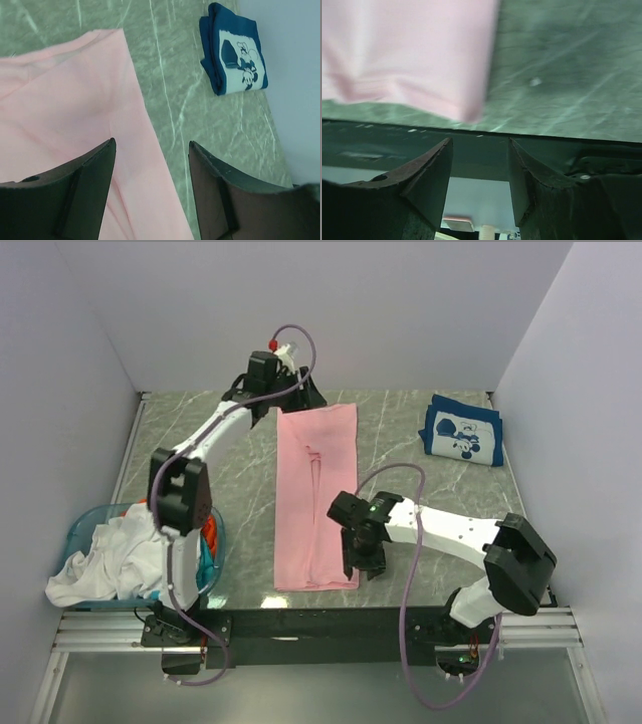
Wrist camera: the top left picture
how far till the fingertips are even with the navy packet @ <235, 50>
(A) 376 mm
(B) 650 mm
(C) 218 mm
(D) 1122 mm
(A) 376 mm
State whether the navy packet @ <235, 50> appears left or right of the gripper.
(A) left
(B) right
(B) right
